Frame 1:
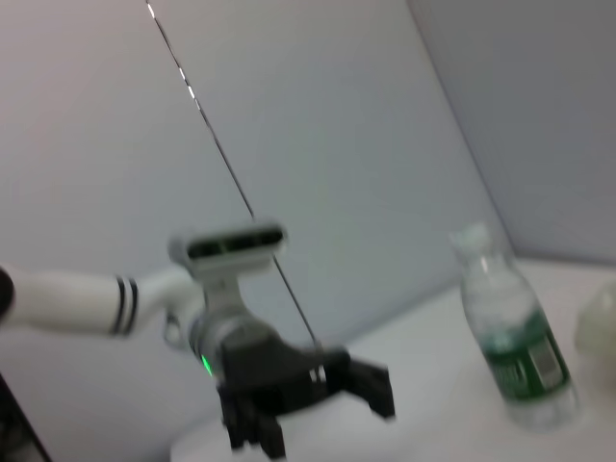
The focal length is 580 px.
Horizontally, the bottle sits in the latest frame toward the right.
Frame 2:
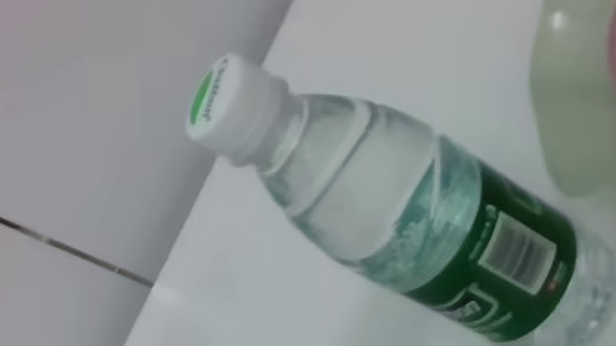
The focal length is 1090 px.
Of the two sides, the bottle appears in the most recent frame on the right.
